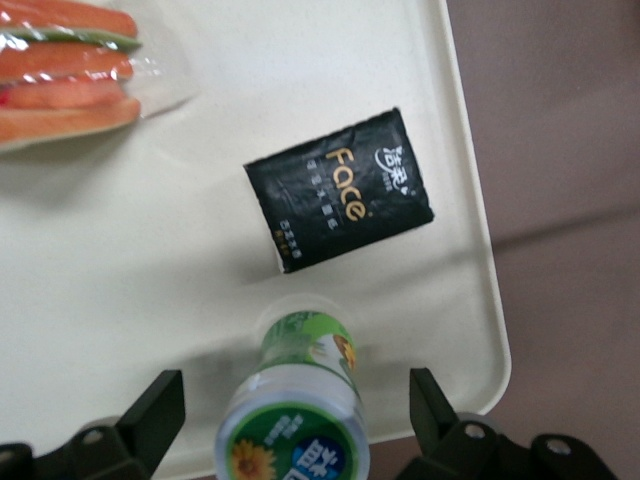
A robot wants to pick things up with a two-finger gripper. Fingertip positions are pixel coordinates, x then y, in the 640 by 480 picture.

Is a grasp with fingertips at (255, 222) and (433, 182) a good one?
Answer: Yes

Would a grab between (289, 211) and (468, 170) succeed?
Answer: No

